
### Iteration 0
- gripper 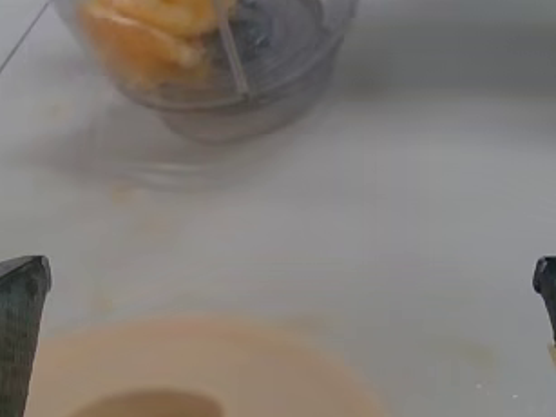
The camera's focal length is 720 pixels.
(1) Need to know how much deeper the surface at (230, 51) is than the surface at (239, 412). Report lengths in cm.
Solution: 6.2
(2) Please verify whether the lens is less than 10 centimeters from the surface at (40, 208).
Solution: no
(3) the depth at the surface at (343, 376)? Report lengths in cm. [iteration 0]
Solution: 17.5

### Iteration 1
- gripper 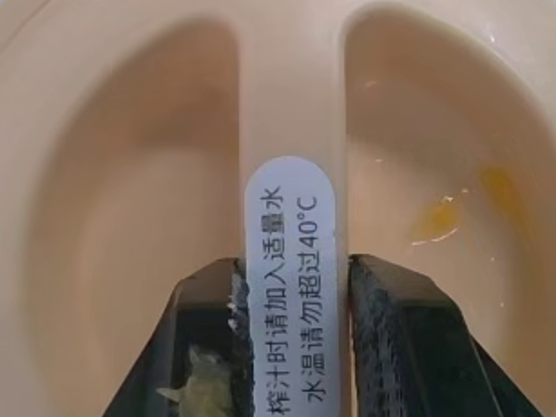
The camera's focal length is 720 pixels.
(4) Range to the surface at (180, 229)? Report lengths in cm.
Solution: 12.3
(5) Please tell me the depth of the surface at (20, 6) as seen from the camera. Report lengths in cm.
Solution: 11.8
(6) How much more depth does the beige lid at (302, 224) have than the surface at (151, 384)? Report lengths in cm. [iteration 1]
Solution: 3.1
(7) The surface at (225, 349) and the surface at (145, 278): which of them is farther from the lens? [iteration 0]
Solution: surface at (145, 278)
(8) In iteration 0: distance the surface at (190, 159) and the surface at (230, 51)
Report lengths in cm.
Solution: 5.3
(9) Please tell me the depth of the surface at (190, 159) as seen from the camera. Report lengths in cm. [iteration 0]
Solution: 26.9
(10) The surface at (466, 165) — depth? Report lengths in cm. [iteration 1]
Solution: 12.4
